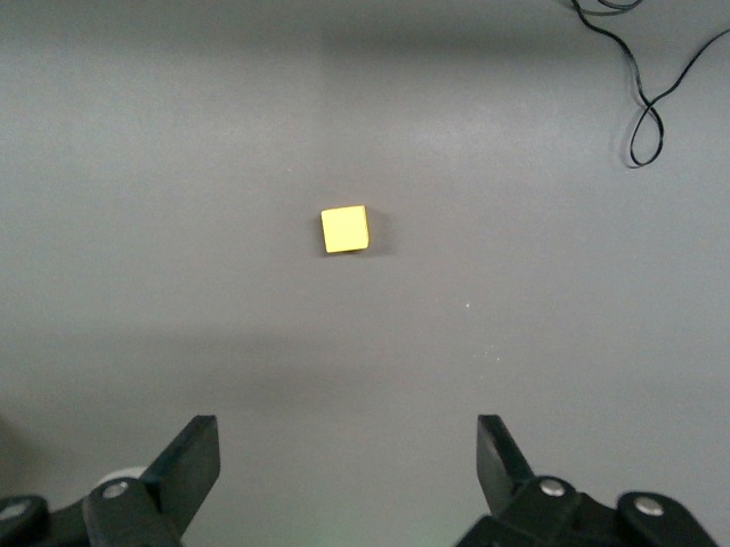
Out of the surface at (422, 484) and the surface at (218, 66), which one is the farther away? The surface at (422, 484).
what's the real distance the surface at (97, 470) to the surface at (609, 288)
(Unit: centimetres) 77.2 cm.
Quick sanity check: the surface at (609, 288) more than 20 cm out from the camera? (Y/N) Y.
